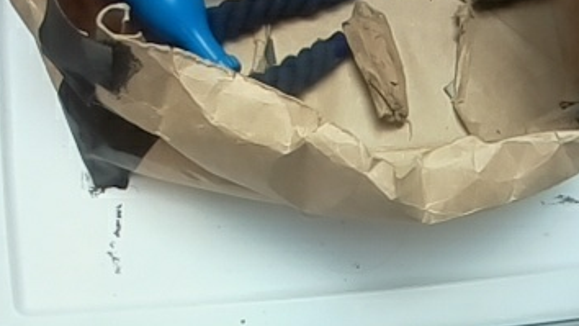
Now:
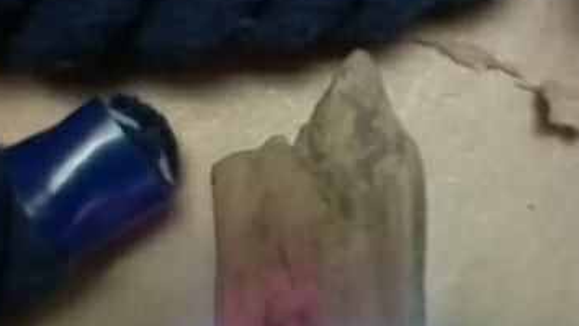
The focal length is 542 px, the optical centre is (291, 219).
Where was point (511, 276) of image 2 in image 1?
[410, 25]
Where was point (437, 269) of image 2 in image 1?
[394, 28]
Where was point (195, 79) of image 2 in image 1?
[333, 7]
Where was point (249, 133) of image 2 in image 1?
[347, 14]
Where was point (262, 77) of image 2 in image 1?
[346, 2]
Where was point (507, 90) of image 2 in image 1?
out of view
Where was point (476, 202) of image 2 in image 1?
[398, 12]
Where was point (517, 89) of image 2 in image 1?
out of view
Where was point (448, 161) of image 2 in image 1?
[389, 6]
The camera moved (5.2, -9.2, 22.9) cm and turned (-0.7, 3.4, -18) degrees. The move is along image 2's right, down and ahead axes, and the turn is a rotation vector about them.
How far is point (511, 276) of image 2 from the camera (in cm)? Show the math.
Same point in image 1: (410, 25)
Lens distortion: small
Without the rotation = (410, 25) rotated by (0.7, -3.4, 18) degrees = (432, 61)
Disparity in y = 61 - 276 = -215 px
Pixels from centre = 61 - 219 = -158 px
Depth = (focal length · move down - pixels from centre · move ahead) / disparity = (542 · (-9.2) - (-158) · 22.9) / (-215) = (-4986.4 - (-3618.2)) / (-215) = -1368.2 / (-215) = 6.4 cm
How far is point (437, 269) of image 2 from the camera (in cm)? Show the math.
Same point in image 1: (394, 28)
Lens distortion: small
Without the rotation = (394, 28) rotated by (0.7, -3.4, 18) degrees = (416, 59)
Disparity in y = 59 - 269 = -210 px
Pixels from centre = 59 - 219 = -160 px
Depth = (focal length · move down - pixels from centre · move ahead) / disparity = (542 · (-9.2) - (-160) · 22.9) / (-210) = (-4986.4 - (-3664)) / (-210) = -1322.4 / (-210) = 6.3 cm
